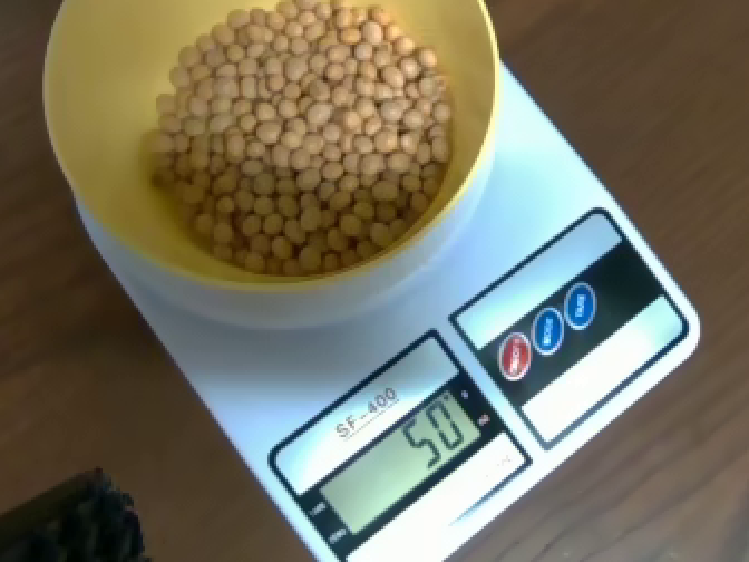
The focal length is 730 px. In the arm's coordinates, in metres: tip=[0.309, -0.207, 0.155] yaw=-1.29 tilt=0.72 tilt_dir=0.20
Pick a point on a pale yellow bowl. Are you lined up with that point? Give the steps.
Pale yellow bowl: at (105, 1)
Where the gripper would land if lowered straight down: (426, 488)
Gap right in the picture ≈ -0.093 m
Gap up in the picture ≈ 0.127 m
Picture right, in the arm's axes = (cos(yaw), sin(yaw)) = (cos(-1.29), sin(-1.29)) = (0.277, -0.961)
Picture up, in the arm's axes = (-sin(yaw), cos(yaw)) = (0.961, 0.277)
Move = gap right × picture right + gap up × picture up = -0.093 × (0.277, -0.961) + 0.127 × (0.961, 0.277) = (0.096, 0.125) m
New position = tip + move = (0.309, -0.207) + (0.096, 0.125) = (0.405, -0.082) m
Distance to move = √(0.096² + 0.125²) = 0.158 m
Lined up (within 0.02 m)? 0.158 ≥ 0.02, so no
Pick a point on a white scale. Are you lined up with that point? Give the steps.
White scale: at (605, 384)
Where the gripper would land if lowered straight down: (426, 488)
Gap right in the picture ≈ 0.060 m
Gap up in the picture ≈ 0.035 m
Picture right, in the arm's axes = (cos(yaw), sin(yaw)) = (cos(-1.29), sin(-1.29)) = (0.277, -0.961)
Picture up, in the arm's axes = (-sin(yaw), cos(yaw)) = (0.961, 0.277)
Move = gap right × picture right + gap up × picture up = 0.060 × (0.277, -0.961) + 0.035 × (0.961, 0.277) = (0.050, -0.048) m
New position = tip + move = (0.309, -0.207) + (0.050, -0.048) = (0.359, -0.255) m
Distance to move = √(0.050² + (-0.048)²) = 0.069 m
Lined up (within 0.02 m)? 0.069 ≥ 0.02, so no
